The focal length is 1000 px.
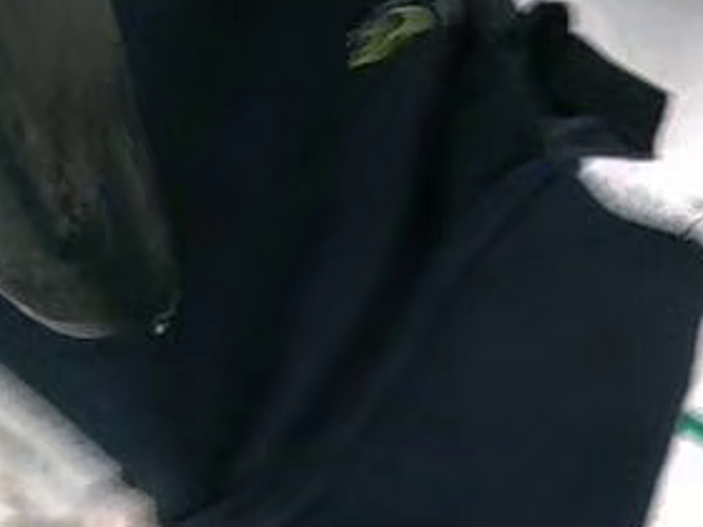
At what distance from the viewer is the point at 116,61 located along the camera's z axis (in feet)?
0.269

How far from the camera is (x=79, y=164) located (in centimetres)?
7.7

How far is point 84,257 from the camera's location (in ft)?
0.278

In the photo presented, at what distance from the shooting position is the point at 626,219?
191 millimetres
